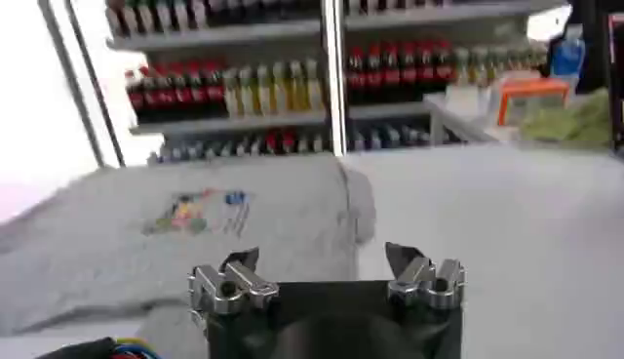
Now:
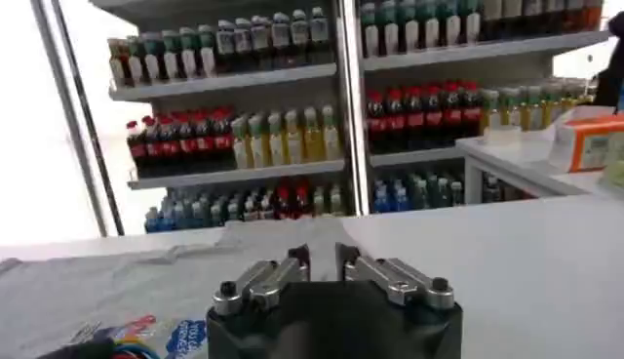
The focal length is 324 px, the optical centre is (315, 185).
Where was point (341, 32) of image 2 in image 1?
out of view
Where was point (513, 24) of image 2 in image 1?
out of view
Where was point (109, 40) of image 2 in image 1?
out of view
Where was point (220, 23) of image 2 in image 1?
out of view
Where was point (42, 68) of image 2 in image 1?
out of view
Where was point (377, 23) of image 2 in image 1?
out of view
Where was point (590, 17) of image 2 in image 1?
out of view
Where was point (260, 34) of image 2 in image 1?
out of view
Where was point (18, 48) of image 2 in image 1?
out of view
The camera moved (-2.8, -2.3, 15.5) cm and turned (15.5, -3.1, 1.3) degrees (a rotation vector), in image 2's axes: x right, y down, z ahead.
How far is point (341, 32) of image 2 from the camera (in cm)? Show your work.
Same point in image 1: out of view, so can't triangulate
Depth ≈ 101.0 cm
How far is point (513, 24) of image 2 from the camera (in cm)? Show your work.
Same point in image 1: out of view, so can't triangulate
Depth ≈ 117.8 cm
